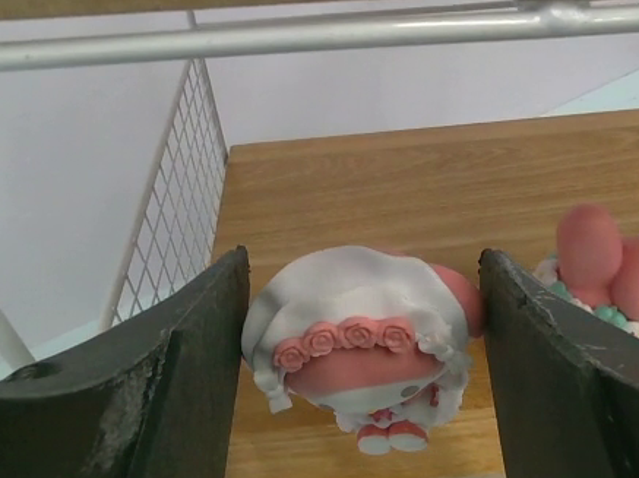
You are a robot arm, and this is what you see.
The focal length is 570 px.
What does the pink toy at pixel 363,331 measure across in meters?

0.052 meters

